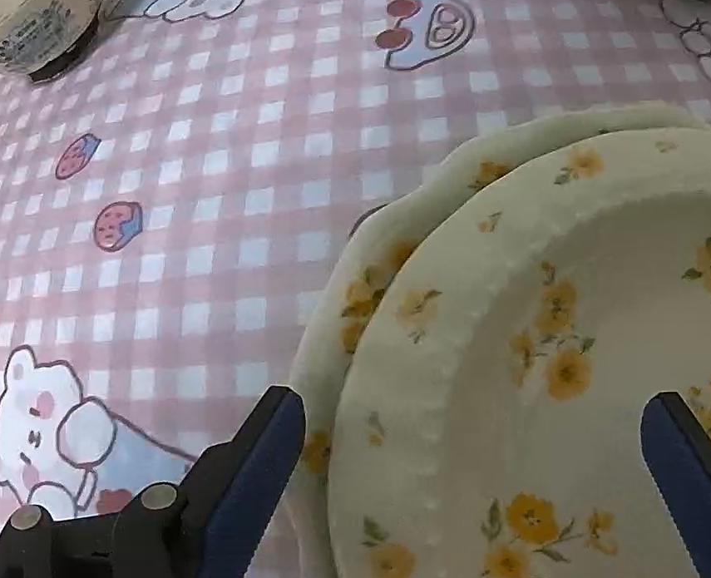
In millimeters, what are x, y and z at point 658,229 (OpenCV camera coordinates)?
(86, -16, 127)

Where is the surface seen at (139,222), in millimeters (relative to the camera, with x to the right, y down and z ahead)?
(-99, -28, 217)

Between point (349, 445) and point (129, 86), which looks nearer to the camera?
point (349, 445)

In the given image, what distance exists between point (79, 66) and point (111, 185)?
12.8 centimetres

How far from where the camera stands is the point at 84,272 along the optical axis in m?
0.21

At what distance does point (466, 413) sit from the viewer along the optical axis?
12.2cm

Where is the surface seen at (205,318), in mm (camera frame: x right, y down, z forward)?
(-58, 11, 190)

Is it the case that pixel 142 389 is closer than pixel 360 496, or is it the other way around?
pixel 360 496

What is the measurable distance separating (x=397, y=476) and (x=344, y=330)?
42 millimetres

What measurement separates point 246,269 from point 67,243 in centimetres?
10.7

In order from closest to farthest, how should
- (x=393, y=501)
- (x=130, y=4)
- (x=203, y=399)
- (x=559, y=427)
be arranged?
1. (x=393, y=501)
2. (x=559, y=427)
3. (x=203, y=399)
4. (x=130, y=4)

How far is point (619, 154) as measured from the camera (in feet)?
0.43

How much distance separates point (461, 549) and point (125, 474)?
131 millimetres

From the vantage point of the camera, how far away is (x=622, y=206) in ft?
0.41

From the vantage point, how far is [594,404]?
0.13m

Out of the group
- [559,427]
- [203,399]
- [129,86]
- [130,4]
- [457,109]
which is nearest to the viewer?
[559,427]

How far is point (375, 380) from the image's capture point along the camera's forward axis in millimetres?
124

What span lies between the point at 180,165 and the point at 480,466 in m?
0.18

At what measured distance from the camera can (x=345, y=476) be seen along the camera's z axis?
0.383 feet

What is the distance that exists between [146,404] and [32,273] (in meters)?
0.11

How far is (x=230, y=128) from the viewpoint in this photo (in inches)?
8.85

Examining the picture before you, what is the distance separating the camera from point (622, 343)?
0.445 ft
